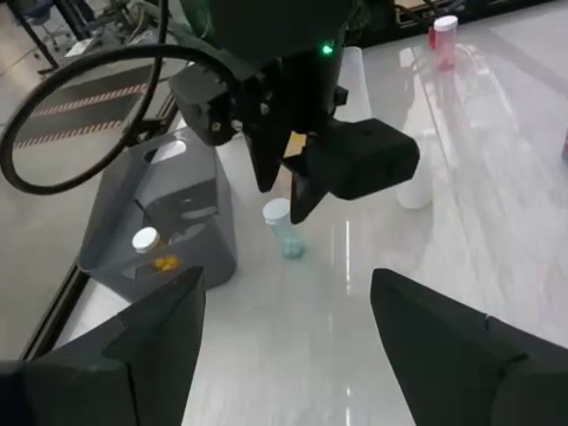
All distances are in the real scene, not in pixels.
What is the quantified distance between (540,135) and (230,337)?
0.37 metres

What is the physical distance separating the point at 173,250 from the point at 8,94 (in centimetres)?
478.3

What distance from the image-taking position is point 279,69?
0.758 ft

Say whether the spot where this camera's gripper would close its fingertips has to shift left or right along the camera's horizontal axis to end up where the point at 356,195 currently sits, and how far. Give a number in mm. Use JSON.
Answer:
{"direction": "right", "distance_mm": 38}

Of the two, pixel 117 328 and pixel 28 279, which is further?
pixel 28 279

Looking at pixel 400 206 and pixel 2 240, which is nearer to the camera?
pixel 400 206

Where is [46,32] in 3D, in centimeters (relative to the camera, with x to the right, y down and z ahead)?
(-254.6, -193.9, 391.1)

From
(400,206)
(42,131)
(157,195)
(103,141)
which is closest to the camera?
(400,206)

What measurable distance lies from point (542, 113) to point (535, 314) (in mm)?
243

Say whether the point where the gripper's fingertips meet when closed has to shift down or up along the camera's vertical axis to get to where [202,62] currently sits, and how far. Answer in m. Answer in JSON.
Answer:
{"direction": "up", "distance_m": 0.101}

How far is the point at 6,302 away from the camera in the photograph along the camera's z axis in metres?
1.83

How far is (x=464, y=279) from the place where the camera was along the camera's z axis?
32.1 cm

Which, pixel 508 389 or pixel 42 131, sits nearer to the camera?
pixel 508 389

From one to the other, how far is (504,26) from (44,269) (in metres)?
2.16

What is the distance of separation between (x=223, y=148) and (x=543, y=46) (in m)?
0.43

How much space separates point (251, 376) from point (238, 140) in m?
0.35

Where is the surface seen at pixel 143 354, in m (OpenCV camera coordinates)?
(-0.023, 0.023, 0.061)

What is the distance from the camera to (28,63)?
442.8cm

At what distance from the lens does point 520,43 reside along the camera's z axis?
0.52m

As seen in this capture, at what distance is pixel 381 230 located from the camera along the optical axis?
379 millimetres

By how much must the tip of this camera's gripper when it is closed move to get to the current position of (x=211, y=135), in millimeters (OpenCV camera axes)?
(-44, -65, 109)

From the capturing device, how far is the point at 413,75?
54.4 cm

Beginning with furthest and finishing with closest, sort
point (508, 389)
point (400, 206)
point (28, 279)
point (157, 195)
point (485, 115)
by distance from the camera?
point (28, 279) > point (157, 195) > point (485, 115) > point (400, 206) > point (508, 389)

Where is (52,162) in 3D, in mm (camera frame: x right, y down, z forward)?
(-1692, -369, 2672)

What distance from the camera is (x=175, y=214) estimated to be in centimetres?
48.4

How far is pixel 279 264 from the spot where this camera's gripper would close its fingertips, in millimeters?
277

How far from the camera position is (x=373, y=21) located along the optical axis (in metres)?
0.62
